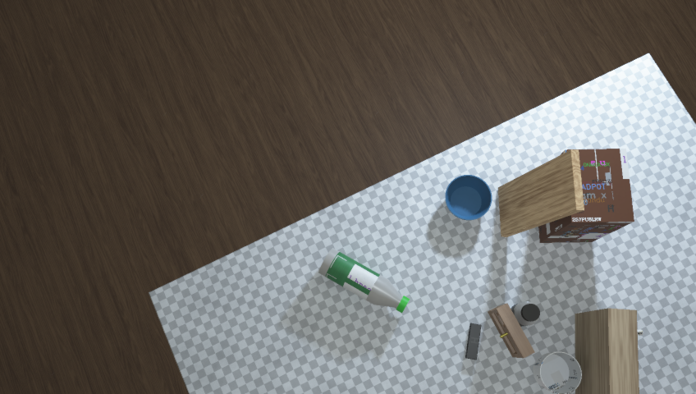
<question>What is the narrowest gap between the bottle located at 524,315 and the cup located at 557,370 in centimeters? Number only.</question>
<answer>5.7</answer>
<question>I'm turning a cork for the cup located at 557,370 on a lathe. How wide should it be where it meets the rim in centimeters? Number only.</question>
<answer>6.8</answer>
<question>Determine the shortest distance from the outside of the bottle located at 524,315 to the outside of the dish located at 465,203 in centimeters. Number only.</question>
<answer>17.0</answer>
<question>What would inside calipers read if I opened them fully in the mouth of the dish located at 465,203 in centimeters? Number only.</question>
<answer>8.4</answer>
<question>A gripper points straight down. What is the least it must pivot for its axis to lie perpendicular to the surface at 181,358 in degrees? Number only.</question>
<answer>0</answer>
